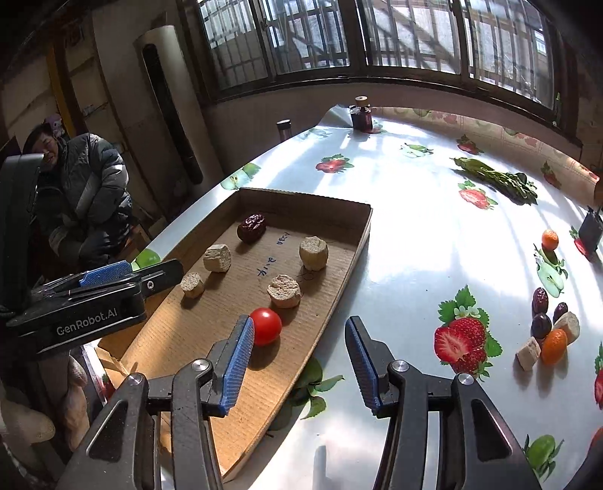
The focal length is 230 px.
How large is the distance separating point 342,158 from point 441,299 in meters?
0.338

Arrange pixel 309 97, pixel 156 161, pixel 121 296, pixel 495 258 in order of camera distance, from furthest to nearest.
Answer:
pixel 156 161
pixel 309 97
pixel 495 258
pixel 121 296

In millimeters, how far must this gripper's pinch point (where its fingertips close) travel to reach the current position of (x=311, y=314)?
77

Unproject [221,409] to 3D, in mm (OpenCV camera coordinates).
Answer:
(-25, 49, 62)

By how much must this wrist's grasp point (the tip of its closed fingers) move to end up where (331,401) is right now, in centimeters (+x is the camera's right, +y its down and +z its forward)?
(2.4, 7.0, 2.1)

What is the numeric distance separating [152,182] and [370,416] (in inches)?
79.94

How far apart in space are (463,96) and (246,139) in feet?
5.023

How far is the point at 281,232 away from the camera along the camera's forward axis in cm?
28.9

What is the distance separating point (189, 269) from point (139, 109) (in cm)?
182.5

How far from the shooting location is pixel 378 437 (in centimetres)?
12.3

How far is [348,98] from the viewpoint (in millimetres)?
1040

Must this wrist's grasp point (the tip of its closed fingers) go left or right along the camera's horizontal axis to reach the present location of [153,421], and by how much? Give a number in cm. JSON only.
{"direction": "left", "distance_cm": 5.3}

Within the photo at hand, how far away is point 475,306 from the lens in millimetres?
171

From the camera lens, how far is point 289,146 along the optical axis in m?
0.477

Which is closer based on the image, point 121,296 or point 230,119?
point 121,296

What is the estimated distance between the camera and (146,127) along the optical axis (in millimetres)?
1298

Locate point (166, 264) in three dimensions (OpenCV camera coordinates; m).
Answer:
(-0.084, 0.002, 0.131)

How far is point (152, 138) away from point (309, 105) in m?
1.233

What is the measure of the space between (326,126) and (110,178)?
90.2cm

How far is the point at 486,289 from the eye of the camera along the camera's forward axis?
0.178m

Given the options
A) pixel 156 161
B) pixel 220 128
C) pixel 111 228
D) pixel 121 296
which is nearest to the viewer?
pixel 121 296

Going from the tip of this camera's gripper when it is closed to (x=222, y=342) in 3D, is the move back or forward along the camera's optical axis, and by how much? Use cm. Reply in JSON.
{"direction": "back", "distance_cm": 3.6}

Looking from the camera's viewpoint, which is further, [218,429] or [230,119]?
[230,119]

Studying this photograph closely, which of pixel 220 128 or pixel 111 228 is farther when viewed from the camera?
pixel 220 128

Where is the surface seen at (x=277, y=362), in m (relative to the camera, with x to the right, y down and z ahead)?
(-0.016, 0.085, 0.178)

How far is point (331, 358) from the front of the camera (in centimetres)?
17.5

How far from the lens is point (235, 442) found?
0.439 feet
